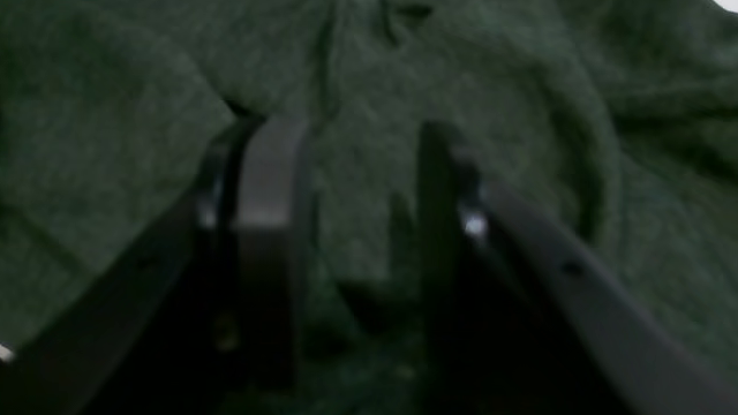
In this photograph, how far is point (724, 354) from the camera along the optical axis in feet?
0.495

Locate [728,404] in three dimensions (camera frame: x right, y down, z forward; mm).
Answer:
(33, 18, 59)

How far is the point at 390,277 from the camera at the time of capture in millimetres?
157

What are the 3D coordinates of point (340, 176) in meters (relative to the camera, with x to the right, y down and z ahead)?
(-0.007, -0.008, 0.159)

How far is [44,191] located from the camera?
17.3cm

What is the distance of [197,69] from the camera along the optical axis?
0.558 feet

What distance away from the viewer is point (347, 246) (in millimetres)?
158

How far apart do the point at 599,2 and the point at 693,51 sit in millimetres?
26

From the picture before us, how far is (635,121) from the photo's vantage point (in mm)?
158

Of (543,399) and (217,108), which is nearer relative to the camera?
(543,399)

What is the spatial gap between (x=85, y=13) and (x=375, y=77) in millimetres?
83

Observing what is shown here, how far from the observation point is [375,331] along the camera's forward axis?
158 mm

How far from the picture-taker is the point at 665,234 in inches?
6.11

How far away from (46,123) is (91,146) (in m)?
0.015

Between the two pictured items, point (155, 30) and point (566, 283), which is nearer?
point (566, 283)

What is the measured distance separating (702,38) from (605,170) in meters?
0.041

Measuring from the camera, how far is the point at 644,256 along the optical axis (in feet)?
0.508

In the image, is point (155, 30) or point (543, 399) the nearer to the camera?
point (543, 399)

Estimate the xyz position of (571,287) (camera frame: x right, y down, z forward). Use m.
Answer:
(0.024, 0.010, 0.076)

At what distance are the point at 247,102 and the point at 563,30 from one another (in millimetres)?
83

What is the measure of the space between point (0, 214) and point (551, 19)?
0.520 feet
